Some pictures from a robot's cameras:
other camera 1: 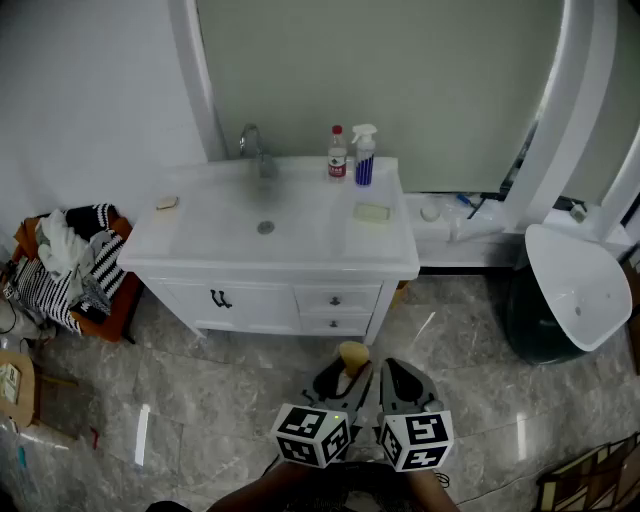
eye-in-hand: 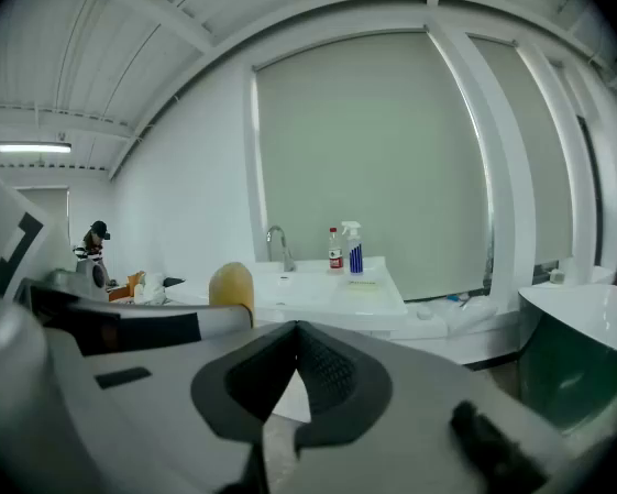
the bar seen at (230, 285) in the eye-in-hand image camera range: 10.9 cm
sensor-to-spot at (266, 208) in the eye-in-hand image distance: 118.5 cm
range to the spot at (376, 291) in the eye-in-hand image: 54.6 cm
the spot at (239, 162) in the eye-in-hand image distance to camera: 102.9 cm
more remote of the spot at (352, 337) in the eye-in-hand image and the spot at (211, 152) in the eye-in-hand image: the spot at (211, 152) in the eye-in-hand image
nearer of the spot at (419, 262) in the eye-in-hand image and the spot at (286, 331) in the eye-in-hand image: the spot at (286, 331) in the eye-in-hand image
